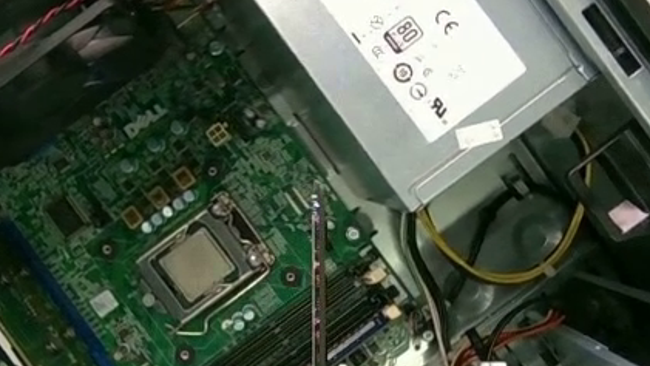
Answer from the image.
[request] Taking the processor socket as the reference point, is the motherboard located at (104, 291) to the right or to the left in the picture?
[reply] left
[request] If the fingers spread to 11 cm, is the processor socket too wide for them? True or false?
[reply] false
